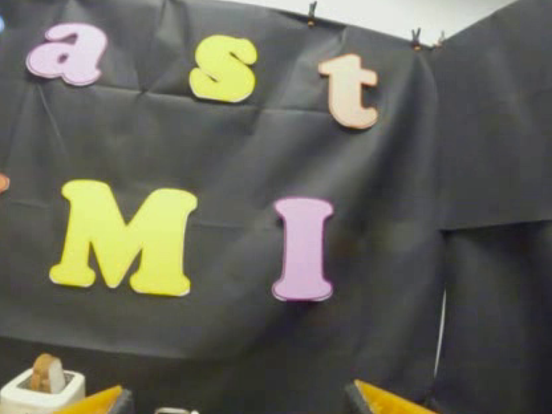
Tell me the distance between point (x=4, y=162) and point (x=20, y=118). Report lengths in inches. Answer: ~6.1 inches
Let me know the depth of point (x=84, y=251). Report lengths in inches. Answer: ~38.7 inches
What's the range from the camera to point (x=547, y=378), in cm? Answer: ~73.4 centimetres
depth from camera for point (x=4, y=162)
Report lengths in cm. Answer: ~100.5 centimetres
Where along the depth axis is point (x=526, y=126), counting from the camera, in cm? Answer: ~95.2 centimetres
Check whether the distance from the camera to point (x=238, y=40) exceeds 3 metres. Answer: nope
